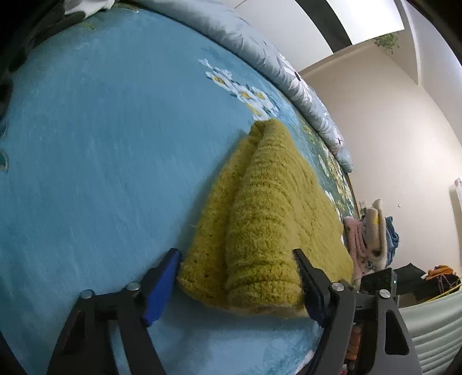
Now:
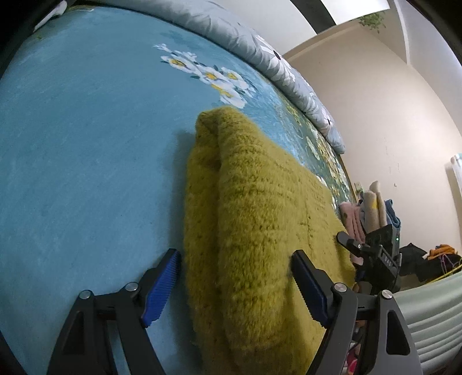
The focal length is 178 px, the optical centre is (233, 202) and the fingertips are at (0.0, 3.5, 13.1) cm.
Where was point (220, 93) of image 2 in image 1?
[252, 111]
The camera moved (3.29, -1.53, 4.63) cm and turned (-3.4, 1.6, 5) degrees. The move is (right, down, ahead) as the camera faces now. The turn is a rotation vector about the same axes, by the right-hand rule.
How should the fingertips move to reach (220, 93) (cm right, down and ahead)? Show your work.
Match in image 1: (252, 111)
Lens distortion: too large to triangulate
Estimated depth ≈ 24.1 cm
Right of the camera ≈ -2.1 cm
Down from the camera ≈ -17.3 cm
From the fingertips = (right, down, depth) − fingertips = (-2.1, -17.3, 24.1) − (0.0, 3.5, 13.1) = (-2.1, -20.8, 11.0) cm
Between the fingers? no
